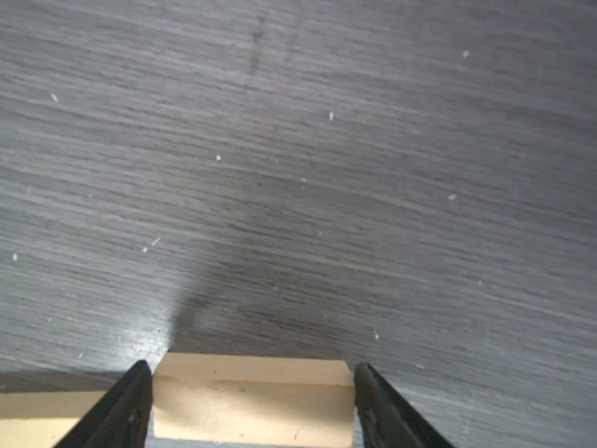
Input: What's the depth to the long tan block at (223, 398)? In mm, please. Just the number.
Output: 87
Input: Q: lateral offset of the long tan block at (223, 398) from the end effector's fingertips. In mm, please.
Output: left by 12
